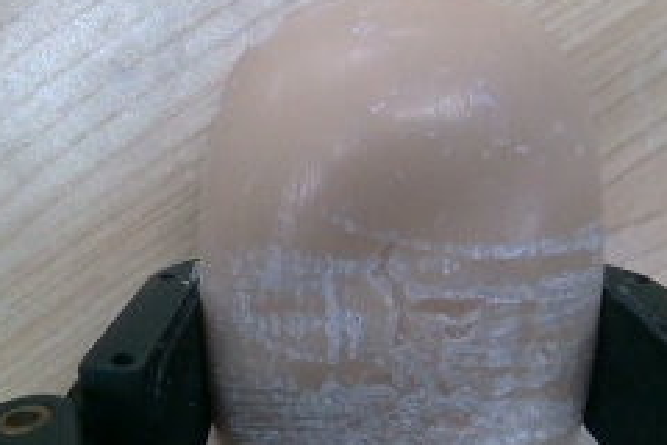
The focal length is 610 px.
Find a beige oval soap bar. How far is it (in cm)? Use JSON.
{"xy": [404, 235], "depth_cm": 6.5}
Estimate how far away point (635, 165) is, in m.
0.107
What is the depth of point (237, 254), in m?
0.069
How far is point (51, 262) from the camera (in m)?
0.106
